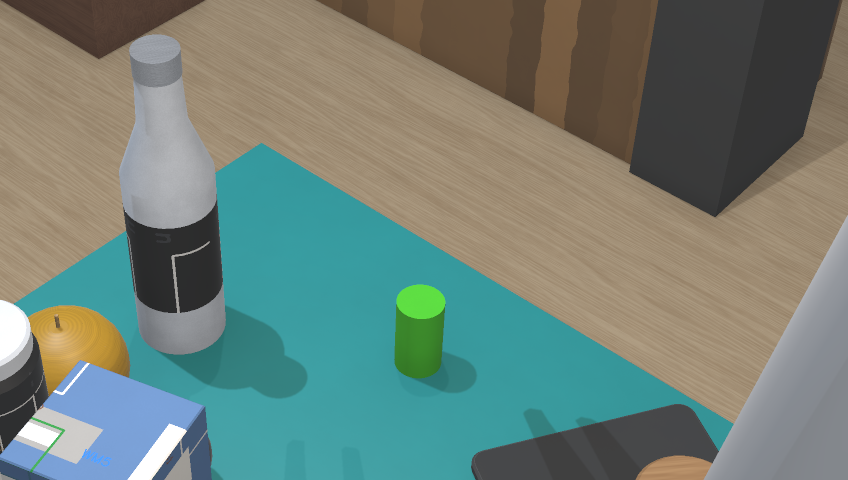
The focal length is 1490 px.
1. How far into the scene is the cylinder at pixel 419,331, counting from the camera, in meters? Format: JSON
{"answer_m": 0.978}
2. Let me check the distance from the cylinder at pixel 419,331 to the spot at 469,1. Give it in meters. Format: JSON
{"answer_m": 1.488}
3. Next: the spot at 404,37 or the bottle at pixel 170,209, which is closer to the camera? Format: JSON
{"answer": "bottle at pixel 170,209"}
4. Is the spot at 469,1 at less than 2 m from the camera? Format: JSON
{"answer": false}
5. I'd like the distance from the camera to the spot at 846,367. Give it in meters. Format: JSON
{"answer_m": 0.327}
6. Find the distance between the spot at 786,309 and the camera. Give it in meters. Format: JSON
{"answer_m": 2.122}
